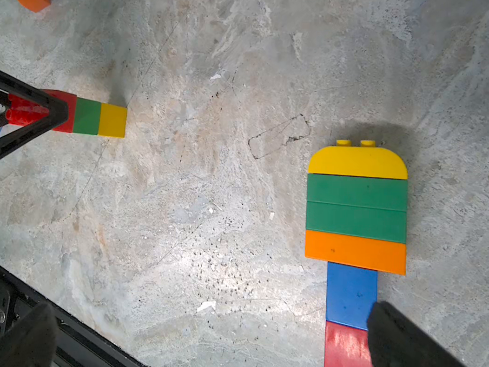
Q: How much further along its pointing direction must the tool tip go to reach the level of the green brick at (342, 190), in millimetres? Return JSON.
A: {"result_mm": 125}
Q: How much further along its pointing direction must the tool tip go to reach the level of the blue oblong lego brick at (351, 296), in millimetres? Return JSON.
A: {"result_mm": 89}
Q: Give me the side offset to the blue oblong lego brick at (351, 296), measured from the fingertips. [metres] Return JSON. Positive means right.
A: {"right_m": 0.099}
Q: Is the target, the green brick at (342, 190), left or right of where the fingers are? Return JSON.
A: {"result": "right"}
